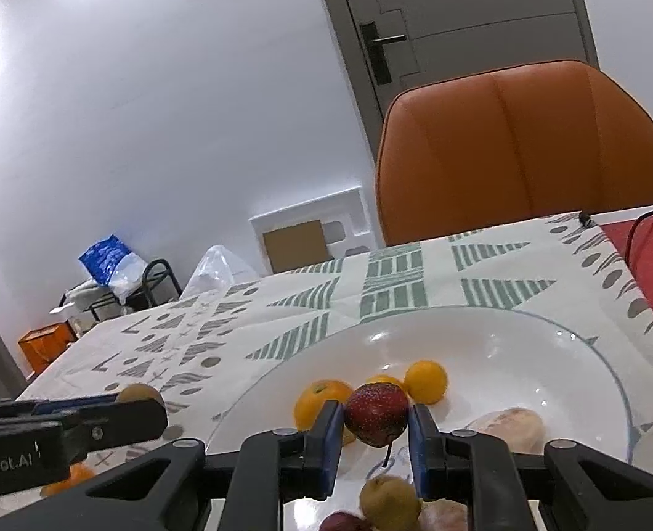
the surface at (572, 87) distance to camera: 62 centimetres
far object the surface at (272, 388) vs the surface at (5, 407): the surface at (272, 388)
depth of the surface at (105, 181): 190 centimetres
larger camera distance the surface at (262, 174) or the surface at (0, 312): the surface at (0, 312)
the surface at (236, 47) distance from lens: 157 centimetres
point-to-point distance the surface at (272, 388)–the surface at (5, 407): 16 centimetres
